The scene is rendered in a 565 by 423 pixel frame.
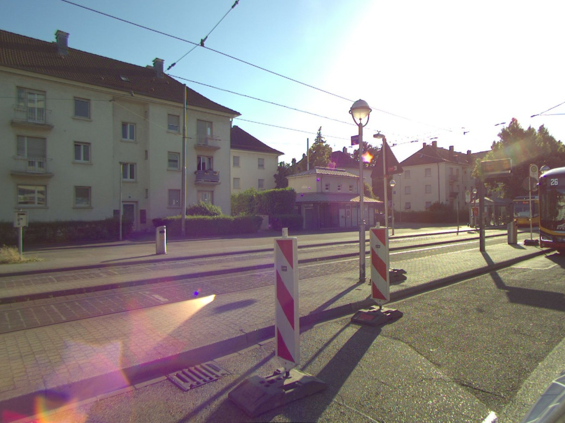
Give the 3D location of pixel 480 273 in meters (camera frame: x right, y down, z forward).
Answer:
(4.98, 1.50, 8.83)

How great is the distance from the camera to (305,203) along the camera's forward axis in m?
34.0

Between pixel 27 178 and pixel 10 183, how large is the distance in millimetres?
885

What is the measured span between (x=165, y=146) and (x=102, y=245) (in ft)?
35.5

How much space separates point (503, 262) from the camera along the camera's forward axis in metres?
9.99

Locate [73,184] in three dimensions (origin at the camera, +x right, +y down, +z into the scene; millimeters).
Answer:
(-13836, -1707, 23185)

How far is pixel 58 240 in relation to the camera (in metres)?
19.2

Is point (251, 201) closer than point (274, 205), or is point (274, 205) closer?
point (274, 205)

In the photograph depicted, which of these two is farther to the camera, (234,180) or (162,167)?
(234,180)

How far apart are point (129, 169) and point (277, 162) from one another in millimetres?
26938

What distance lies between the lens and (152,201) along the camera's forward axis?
26609 millimetres

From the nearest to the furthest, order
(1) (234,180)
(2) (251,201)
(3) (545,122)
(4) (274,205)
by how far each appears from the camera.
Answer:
(4) (274,205)
(2) (251,201)
(1) (234,180)
(3) (545,122)

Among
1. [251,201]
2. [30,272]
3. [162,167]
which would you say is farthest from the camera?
[251,201]

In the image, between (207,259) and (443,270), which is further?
(207,259)

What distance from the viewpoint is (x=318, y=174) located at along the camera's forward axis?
3545 centimetres

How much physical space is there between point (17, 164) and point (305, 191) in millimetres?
23982

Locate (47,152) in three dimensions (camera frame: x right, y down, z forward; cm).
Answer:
(-1494, -359, 2218)

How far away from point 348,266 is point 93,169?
68.1 feet

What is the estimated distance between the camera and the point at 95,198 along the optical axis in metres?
24.0

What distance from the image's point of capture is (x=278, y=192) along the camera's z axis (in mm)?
31379

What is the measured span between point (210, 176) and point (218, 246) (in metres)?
13.0

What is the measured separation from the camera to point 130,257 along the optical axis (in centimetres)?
1230

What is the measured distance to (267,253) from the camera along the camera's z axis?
13838 millimetres
